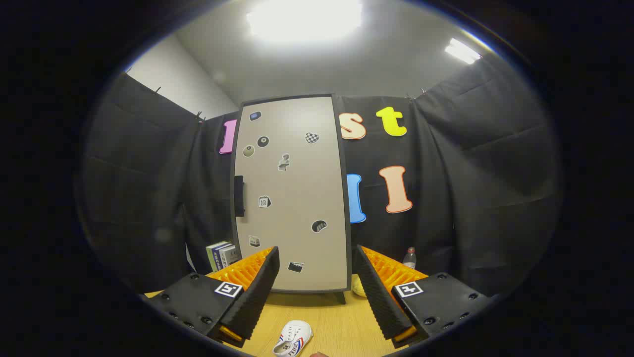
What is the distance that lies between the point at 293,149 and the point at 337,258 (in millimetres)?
415

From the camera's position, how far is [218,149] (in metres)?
1.01

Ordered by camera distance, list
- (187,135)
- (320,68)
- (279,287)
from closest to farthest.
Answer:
(279,287) < (187,135) < (320,68)

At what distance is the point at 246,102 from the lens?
54.9 cm

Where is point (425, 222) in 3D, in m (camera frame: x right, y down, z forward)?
(0.607, 0.252, 0.793)

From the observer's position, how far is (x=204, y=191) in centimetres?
91.4

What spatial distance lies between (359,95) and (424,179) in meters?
0.82

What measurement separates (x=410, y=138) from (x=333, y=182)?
0.75 m

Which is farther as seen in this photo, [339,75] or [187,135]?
[339,75]

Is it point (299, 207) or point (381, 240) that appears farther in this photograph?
point (381, 240)

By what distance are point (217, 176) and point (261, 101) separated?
702mm

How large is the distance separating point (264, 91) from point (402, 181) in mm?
2318

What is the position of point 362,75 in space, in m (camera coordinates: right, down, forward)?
(0.533, -1.660, 1.619)

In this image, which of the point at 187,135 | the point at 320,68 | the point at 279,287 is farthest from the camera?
the point at 320,68

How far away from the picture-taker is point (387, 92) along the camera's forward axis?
1871 millimetres

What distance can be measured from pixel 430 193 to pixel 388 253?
18.91 inches

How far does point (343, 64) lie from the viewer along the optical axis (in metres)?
1.47

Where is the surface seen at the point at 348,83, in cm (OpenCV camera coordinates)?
(36.4, -159.9, 178.7)

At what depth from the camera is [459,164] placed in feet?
2.26

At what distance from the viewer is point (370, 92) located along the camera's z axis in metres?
1.92

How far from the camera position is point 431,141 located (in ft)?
2.71

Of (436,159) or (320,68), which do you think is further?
(320,68)

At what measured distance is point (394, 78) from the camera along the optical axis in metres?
1.57
